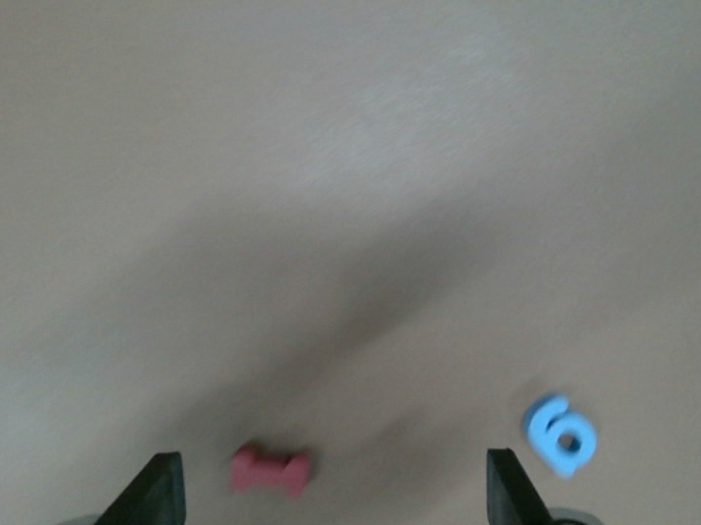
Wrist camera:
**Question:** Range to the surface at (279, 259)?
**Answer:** The depth at the surface at (279, 259) is 217 mm.

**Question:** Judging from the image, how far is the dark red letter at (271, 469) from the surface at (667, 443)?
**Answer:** The distance from the dark red letter at (271, 469) to the surface at (667, 443) is 180 mm.

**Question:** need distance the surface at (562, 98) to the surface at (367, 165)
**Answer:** As the crow flies, the surface at (562, 98) to the surface at (367, 165) is 87 mm.

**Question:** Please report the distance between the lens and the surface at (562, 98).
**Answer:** The camera's distance to the surface at (562, 98) comes out to 212 mm.

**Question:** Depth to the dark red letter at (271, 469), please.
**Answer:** Seen from the camera, the dark red letter at (271, 469) lies at a depth of 219 mm.

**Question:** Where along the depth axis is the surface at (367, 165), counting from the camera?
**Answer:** The camera is separated from the surface at (367, 165) by 214 mm.

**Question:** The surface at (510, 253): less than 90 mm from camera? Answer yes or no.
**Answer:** no

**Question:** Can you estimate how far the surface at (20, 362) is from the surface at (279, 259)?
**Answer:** The 3D distance between the surface at (279, 259) and the surface at (20, 362) comes to 118 mm.

